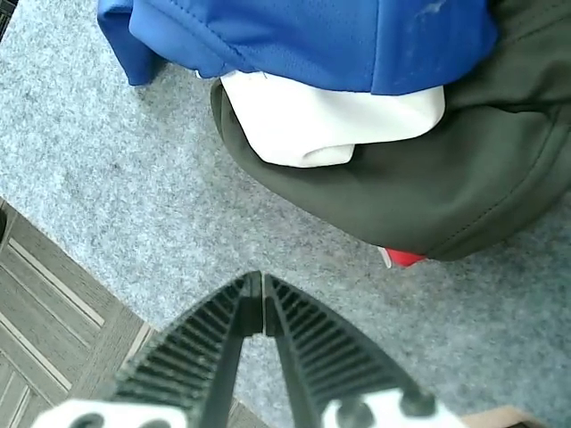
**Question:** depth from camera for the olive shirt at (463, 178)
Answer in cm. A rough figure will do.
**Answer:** About 17 cm from the camera.

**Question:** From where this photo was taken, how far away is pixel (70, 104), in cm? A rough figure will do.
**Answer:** It's about 30 cm away.

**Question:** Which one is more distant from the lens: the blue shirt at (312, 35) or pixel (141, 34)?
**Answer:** Pixel (141, 34) sits farther back.

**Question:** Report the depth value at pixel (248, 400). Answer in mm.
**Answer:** 243 mm.

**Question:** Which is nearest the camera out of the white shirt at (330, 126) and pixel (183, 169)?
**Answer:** The white shirt at (330, 126) is the nearer one.

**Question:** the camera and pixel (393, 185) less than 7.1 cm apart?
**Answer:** No.

